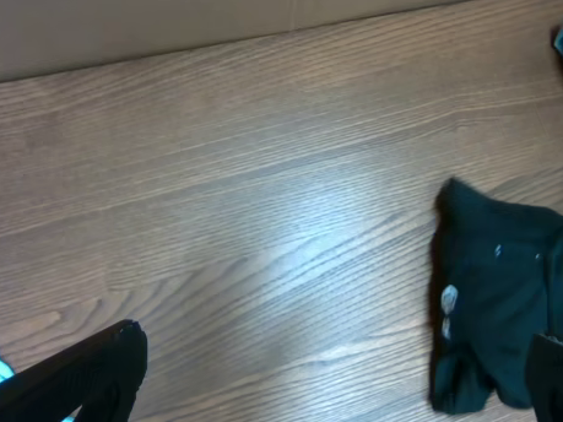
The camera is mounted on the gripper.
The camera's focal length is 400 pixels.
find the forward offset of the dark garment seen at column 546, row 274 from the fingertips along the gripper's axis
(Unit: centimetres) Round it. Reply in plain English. It's 26 cm.
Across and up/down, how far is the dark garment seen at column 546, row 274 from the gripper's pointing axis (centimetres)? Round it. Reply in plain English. Shift 21 cm to the right and 17 cm down.
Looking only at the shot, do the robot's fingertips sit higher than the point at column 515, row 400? Yes.
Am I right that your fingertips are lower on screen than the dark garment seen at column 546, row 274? Yes.
